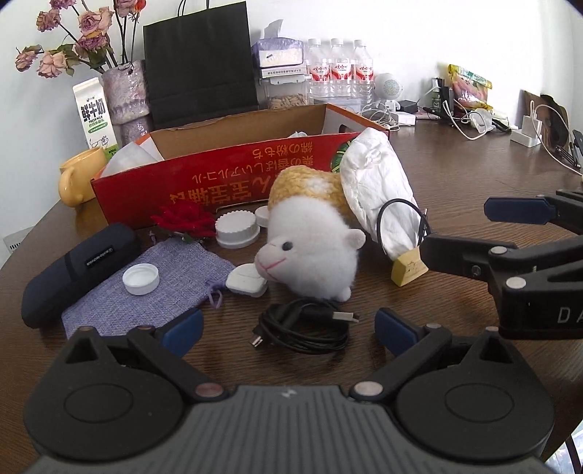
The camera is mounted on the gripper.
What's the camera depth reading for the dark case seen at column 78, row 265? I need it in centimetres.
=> 17.6cm.
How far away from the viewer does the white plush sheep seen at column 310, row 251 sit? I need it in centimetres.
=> 15.2cm.
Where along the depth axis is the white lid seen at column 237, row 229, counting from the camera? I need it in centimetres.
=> 22.7cm.
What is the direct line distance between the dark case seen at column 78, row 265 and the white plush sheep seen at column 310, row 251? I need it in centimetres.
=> 18.9cm.
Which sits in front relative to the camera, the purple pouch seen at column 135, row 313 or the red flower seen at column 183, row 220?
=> The purple pouch.
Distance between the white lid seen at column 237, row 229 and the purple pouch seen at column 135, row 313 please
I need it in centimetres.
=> 10.8cm.
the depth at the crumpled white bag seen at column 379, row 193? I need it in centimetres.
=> 19.3cm.
